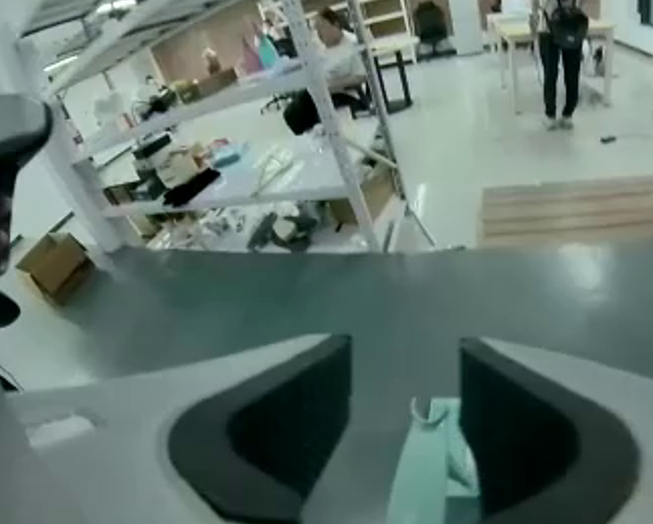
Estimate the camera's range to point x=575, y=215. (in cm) around 108.9 centimetres
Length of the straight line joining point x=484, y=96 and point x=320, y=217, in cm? around 259.2 centimetres
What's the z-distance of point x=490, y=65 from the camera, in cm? around 347.4 centimetres
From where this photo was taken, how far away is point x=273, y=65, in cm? around 107.5 centimetres
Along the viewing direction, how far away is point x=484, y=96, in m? around 2.741 metres
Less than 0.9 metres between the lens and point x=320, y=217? no
